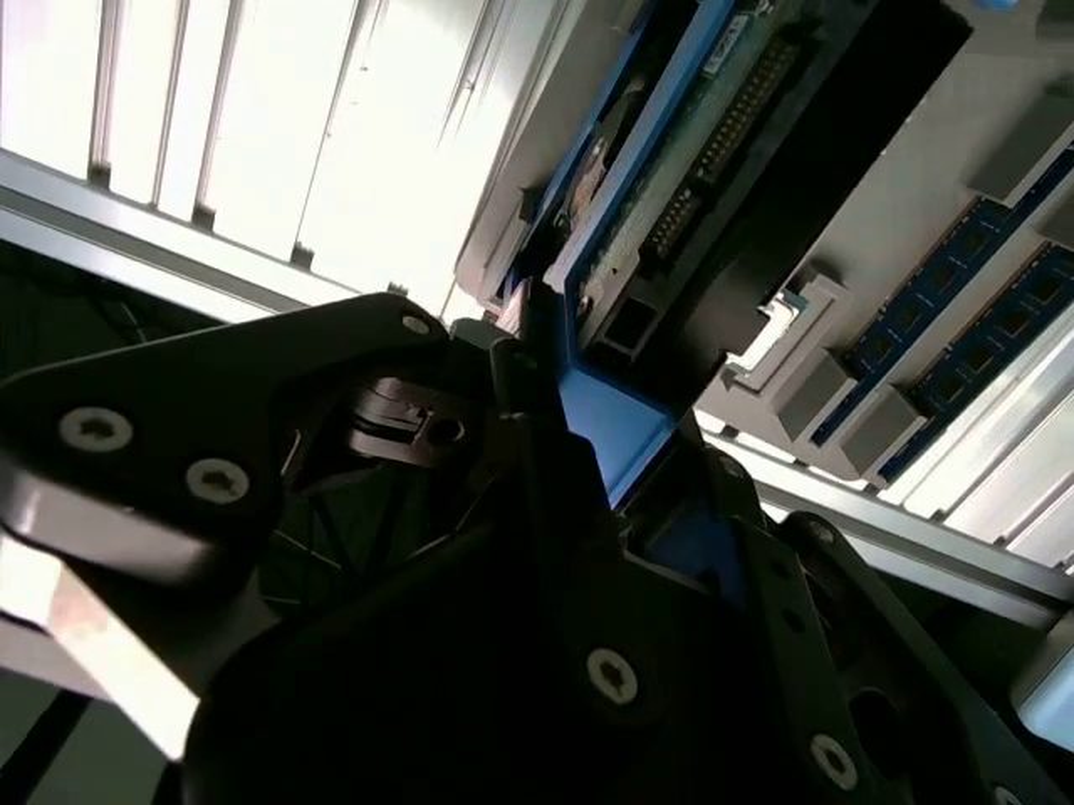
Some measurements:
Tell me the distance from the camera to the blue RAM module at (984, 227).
23.1 centimetres
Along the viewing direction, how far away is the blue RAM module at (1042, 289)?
24.0 centimetres
